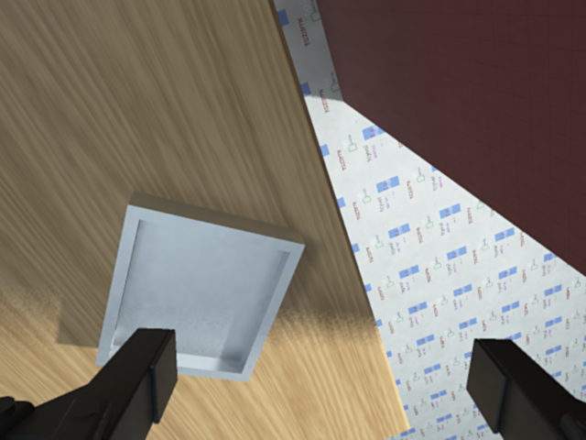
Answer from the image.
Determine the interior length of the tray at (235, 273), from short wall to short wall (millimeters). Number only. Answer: 71
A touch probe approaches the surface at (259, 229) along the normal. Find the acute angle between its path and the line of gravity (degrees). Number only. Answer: 89
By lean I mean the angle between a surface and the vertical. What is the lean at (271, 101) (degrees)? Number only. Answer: 90
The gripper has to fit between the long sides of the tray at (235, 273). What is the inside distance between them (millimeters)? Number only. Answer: 61
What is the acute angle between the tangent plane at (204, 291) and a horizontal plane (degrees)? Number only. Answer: 0
